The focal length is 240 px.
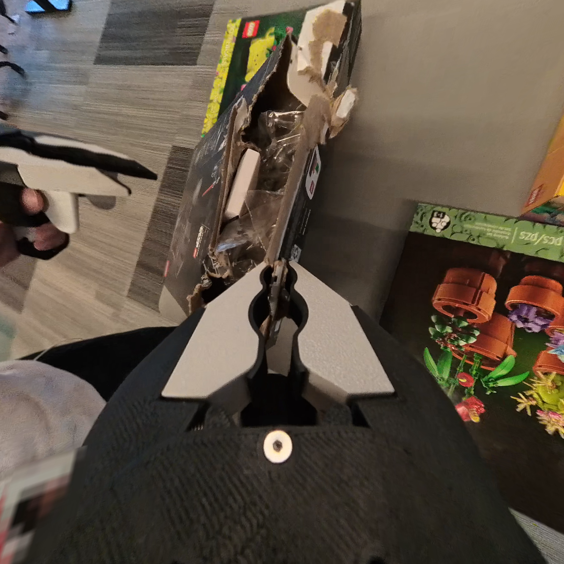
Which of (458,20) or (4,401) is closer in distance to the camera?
(4,401)

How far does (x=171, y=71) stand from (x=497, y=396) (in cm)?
197.6

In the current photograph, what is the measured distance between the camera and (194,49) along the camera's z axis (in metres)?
1.345

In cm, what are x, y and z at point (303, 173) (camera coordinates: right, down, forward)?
(1.1, -5.3, 11.6)

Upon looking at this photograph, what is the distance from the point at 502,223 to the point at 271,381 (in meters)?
0.334

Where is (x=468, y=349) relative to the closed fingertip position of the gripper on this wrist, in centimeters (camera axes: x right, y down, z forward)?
(18.5, 8.0, 8.0)

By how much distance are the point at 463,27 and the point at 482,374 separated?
0.429 m

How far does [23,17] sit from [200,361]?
361.8 cm

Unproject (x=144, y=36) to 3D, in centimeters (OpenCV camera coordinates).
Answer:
(-86.4, -154.2, 148.5)

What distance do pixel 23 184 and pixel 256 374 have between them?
0.732 ft

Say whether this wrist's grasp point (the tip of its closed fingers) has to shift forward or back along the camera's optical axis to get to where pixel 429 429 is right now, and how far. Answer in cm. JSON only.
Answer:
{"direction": "back", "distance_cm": 9.6}

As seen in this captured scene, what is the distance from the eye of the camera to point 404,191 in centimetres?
31.8

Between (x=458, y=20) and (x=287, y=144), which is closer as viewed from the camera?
(x=287, y=144)

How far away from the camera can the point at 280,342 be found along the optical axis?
1.174 feet

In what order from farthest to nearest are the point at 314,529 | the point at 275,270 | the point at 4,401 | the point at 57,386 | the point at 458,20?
the point at 458,20 > the point at 57,386 > the point at 4,401 > the point at 275,270 > the point at 314,529

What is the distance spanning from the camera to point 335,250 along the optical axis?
0.343 metres

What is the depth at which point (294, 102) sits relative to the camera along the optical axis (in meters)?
0.135

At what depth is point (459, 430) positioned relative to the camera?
56 mm

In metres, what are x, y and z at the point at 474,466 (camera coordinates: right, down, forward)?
(0.041, 0.039, 0.051)

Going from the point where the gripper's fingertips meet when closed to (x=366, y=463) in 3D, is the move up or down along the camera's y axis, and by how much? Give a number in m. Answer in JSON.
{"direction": "down", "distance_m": 0.050}

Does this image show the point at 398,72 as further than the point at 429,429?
Yes

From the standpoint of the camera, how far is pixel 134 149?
4.762ft

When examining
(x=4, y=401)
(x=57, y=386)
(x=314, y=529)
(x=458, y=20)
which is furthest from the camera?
(x=458, y=20)

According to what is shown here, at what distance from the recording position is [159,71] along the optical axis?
1.424 meters

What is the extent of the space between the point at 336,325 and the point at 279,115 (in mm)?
119

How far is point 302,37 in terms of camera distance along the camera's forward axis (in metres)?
0.129

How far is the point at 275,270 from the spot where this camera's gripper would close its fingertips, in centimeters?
3.0
